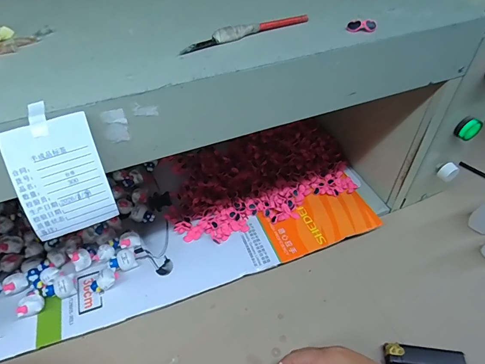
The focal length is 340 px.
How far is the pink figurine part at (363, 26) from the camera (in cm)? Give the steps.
Opposite edges: (346, 26), (376, 26)
Physical size across the view ≈ 2.5 cm
Size in pixels = 376 − 346 = 30 px
Depth = focal length × physical size ÷ size in pixels = 340 × 2.5 ÷ 30 = 28.3 cm
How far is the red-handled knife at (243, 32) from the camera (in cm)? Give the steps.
Opposite edges: (180, 52), (308, 17)
Physical size across the view ≈ 11.0 cm
Size in pixels = √((308 − 180)² + (52 − 17)²) = 133 px
Depth = focal length × physical size ÷ size in pixels = 340 × 11.0 ÷ 133 = 28.1 cm
